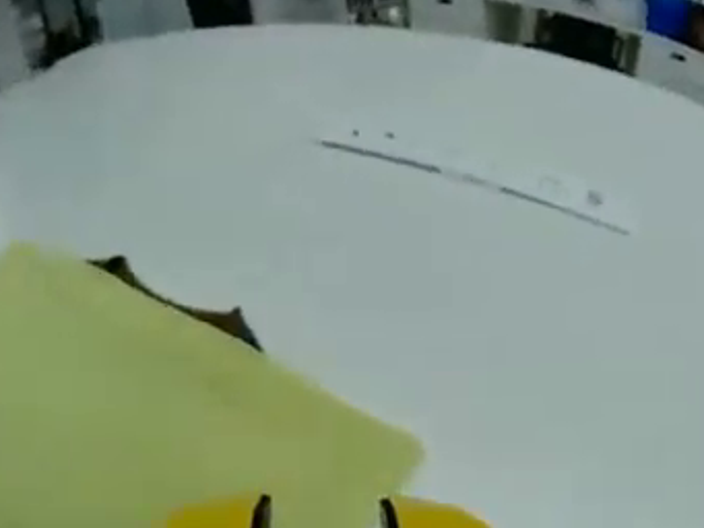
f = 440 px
The distance from the camera to the surface at (554, 366) is 0.21 m.
The distance of the surface at (554, 366) from the surface at (508, 19) is about 2.67 m.
Measured in 3D, the distance from the surface at (486, 345) to the surface at (352, 267) is 0.10 m.
The nearer to the camera, of the surface at (352, 267) and the surface at (42, 207), is the surface at (352, 267).
A straight line from the surface at (42, 207) to the surface at (477, 184) would be 0.43 m long.
The camera is separated from the surface at (477, 184) by 0.35 m.
The depth at the surface at (508, 19) is 2.22 m.
The range from the camera to the surface at (486, 345) is 0.22 m.
